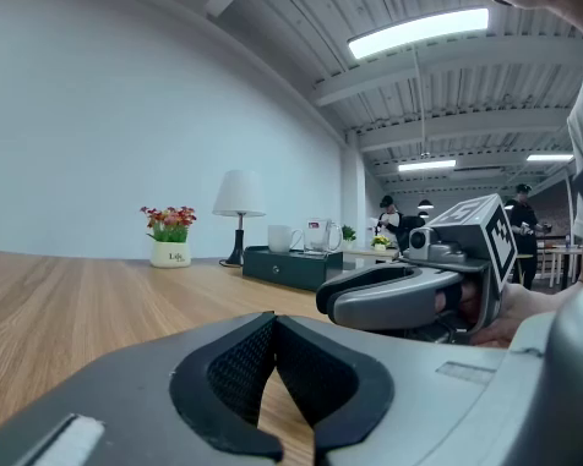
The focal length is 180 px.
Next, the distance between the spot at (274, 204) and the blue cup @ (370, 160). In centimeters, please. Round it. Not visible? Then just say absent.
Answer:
absent
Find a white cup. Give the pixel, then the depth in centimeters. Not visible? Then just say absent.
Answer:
(278, 237), 55 centimeters
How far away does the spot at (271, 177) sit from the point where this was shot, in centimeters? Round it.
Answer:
155
